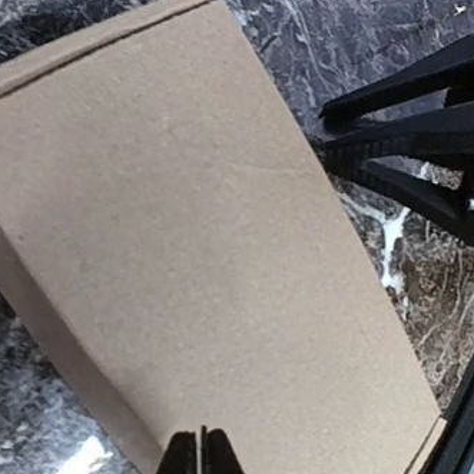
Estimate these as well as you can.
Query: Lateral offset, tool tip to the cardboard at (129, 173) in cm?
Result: left by 1.7 cm
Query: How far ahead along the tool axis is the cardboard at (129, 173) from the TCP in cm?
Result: 4.4 cm
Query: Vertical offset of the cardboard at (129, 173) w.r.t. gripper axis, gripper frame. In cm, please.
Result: up by 4.3 cm
